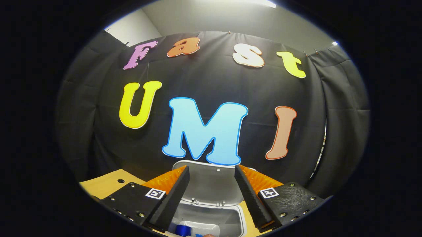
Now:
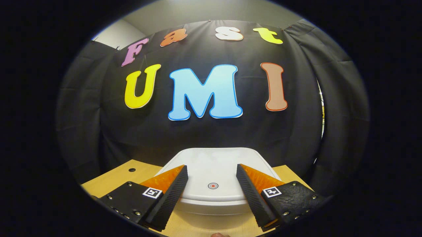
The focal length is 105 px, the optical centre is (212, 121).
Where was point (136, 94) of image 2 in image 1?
[131, 112]
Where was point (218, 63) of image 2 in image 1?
[228, 98]
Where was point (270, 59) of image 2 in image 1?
[287, 99]
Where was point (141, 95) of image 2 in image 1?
[136, 115]
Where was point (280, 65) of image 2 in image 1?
[295, 109]
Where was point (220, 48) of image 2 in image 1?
[234, 75]
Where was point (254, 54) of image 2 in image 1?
[270, 91]
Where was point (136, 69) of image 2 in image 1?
[136, 80]
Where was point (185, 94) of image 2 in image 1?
[183, 132]
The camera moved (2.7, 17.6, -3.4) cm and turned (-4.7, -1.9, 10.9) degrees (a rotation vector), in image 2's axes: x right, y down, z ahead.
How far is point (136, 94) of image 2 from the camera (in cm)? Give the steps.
Same point in image 1: (131, 112)
Lens distortion: too large to triangulate
Depth ≈ 49.2 cm
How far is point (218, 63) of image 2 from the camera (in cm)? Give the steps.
Same point in image 1: (228, 98)
Lens distortion: too large to triangulate
Depth ≈ 44.8 cm
